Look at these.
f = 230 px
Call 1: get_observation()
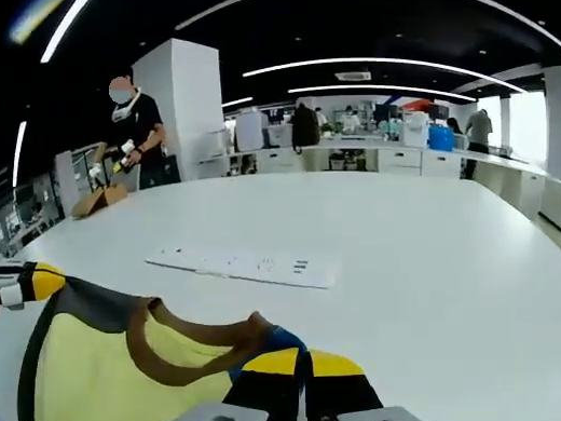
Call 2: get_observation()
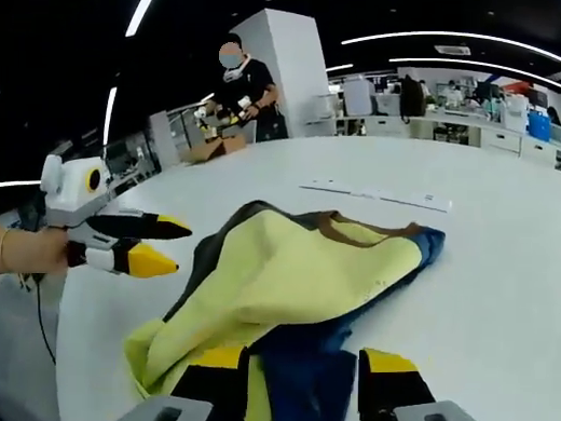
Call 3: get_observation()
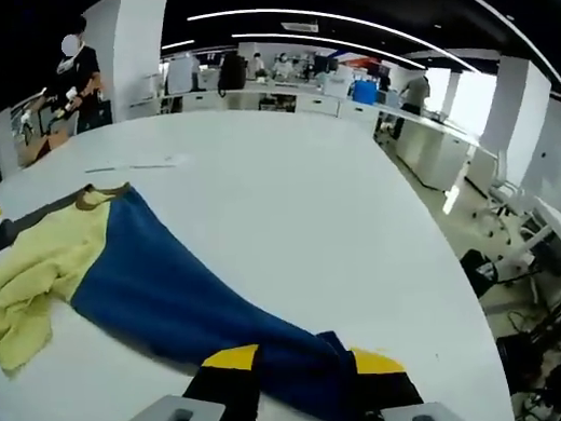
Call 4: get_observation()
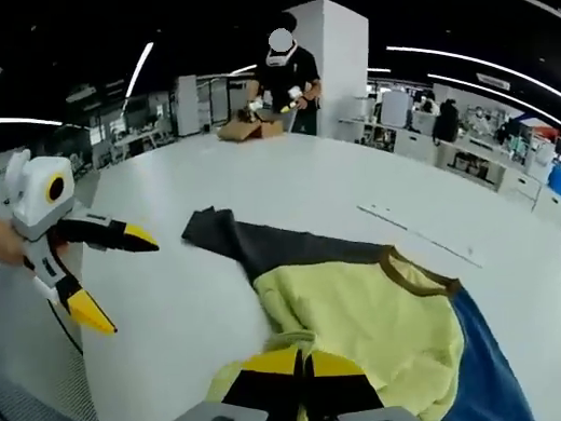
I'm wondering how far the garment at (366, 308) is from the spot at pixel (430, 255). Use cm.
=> About 17.9 centimeters apart.
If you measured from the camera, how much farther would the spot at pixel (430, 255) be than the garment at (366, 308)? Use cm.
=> The gap is 8.2 centimeters.
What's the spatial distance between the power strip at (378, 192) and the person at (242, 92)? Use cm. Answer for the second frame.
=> My estimate is 135.7 centimeters.
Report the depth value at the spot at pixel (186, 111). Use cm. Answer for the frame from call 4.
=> Somewhere near 514.5 centimeters.
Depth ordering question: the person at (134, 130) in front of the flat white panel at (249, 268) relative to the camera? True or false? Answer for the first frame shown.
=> false
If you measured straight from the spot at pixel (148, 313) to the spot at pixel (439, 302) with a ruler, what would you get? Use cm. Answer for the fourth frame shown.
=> Roughly 38.3 centimeters.
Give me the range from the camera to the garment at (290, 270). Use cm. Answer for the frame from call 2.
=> Somewhere near 17.0 centimeters.
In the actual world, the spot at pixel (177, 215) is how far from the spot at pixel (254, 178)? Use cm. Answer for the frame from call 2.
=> It's about 22.6 centimeters.
